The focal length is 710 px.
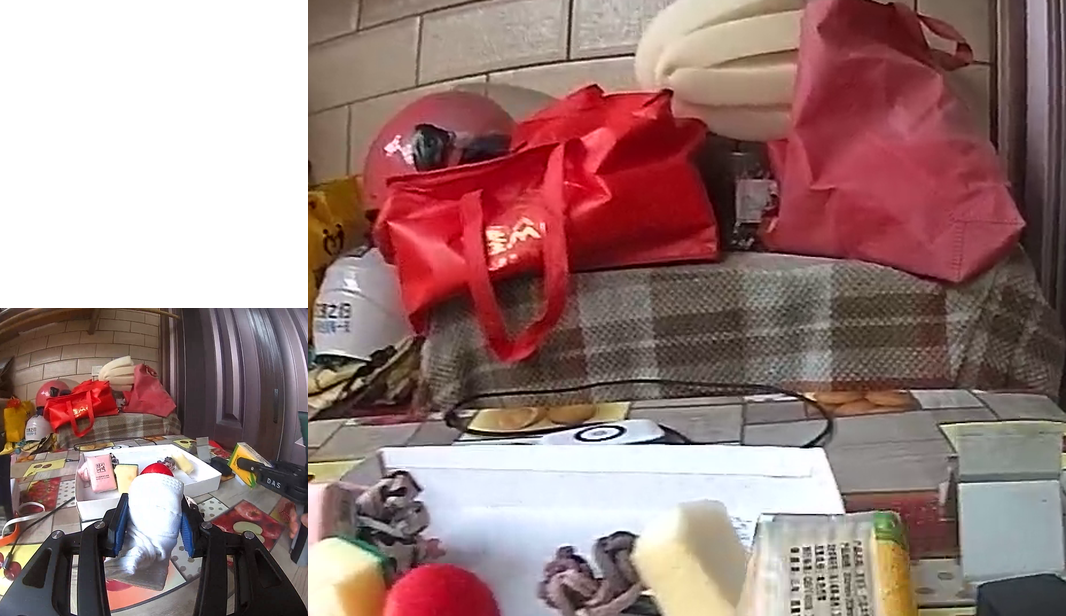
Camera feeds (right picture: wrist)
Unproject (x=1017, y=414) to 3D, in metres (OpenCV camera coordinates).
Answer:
(0.276, 0.082, 0.545)

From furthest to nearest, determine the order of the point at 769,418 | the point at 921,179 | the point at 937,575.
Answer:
1. the point at 921,179
2. the point at 769,418
3. the point at 937,575

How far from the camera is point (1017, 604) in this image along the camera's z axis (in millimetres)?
228

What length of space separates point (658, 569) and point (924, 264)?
0.53 metres

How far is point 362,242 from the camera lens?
1046 mm

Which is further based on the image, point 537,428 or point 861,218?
point 861,218

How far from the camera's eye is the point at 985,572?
30.8 centimetres

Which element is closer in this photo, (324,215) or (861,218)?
(861,218)

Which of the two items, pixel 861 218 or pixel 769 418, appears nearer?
pixel 769 418

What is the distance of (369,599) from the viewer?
240 mm

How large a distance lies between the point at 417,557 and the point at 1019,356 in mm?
617

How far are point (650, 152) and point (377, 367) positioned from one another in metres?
0.45

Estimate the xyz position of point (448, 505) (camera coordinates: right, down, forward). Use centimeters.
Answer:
(-16.0, 11.9, 43.5)

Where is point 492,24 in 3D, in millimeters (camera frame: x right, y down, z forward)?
(-340, -491, 1107)

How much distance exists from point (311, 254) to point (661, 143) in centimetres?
55.2

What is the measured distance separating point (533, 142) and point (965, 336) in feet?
1.76

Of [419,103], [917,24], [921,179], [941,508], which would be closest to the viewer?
[941,508]

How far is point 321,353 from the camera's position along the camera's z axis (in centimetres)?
92.7

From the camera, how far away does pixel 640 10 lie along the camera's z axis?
1.08m

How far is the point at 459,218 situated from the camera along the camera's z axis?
0.80 m

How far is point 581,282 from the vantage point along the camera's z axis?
786 mm

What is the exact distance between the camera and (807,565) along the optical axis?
0.11 m

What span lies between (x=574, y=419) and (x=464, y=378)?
25.6 centimetres
